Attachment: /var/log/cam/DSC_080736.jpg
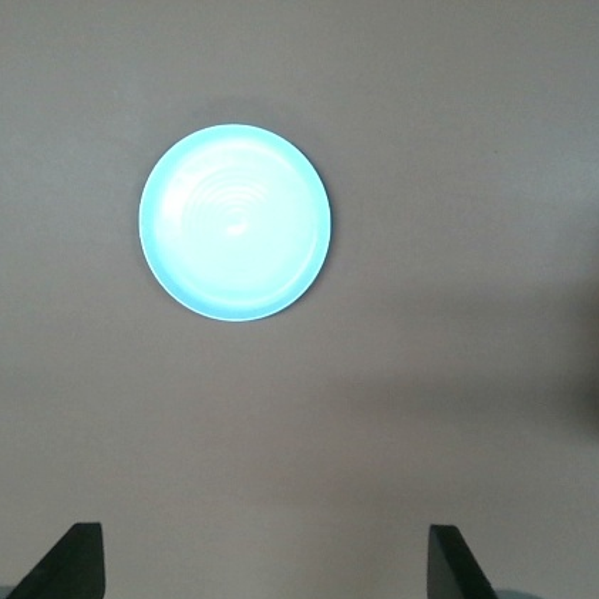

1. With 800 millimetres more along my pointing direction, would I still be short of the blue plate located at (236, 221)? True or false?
False
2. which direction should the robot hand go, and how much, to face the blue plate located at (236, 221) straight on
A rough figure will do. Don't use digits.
Fifty-three millimetres left / one hundred fifty-three millimetres up
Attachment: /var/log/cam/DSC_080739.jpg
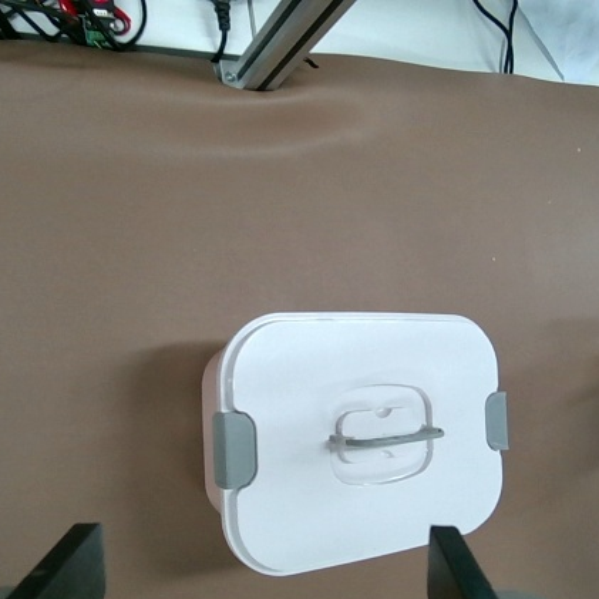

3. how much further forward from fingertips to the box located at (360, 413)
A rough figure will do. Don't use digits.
Three hundred sixty-seven millimetres
